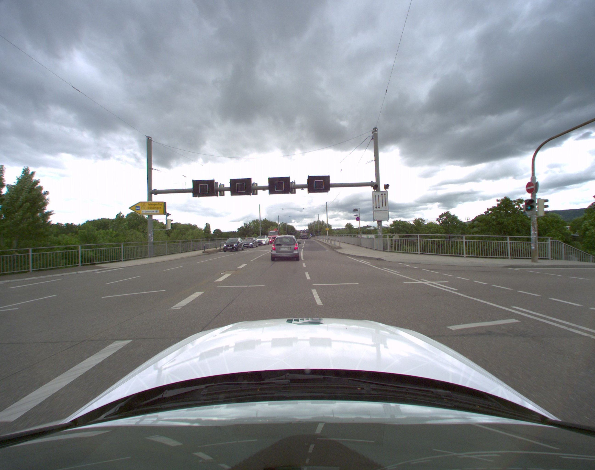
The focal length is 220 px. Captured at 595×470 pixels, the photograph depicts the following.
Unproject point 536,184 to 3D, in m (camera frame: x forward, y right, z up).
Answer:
(11.19, 11.78, 2.43)

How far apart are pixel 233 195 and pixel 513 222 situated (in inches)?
875

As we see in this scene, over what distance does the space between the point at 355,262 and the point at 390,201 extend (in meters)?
7.89

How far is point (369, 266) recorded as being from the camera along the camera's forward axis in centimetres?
1101

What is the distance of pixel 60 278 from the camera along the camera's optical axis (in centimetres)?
1046

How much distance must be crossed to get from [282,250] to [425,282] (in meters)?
7.72

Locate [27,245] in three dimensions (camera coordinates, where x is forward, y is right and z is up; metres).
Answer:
(12.75, -15.69, -0.69)

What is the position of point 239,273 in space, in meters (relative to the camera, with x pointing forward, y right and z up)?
(9.52, -2.64, -1.69)

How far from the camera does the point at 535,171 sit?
11284 millimetres

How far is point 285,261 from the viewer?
13.3 metres

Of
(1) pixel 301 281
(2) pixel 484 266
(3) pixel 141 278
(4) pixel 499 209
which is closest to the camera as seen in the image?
(1) pixel 301 281

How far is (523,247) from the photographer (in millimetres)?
15769

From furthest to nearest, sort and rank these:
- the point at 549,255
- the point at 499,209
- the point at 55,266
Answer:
the point at 499,209, the point at 549,255, the point at 55,266

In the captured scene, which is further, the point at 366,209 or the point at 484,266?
the point at 366,209

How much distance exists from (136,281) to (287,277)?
231 inches

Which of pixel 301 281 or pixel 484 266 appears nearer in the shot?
pixel 301 281

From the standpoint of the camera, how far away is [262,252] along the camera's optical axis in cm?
2132

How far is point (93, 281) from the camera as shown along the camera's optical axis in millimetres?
9006

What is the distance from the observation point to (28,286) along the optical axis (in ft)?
29.1

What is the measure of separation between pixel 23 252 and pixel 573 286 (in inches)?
1021

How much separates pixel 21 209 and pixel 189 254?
1026 centimetres

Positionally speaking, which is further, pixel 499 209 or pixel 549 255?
pixel 499 209

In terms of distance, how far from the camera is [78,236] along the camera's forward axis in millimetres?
22369
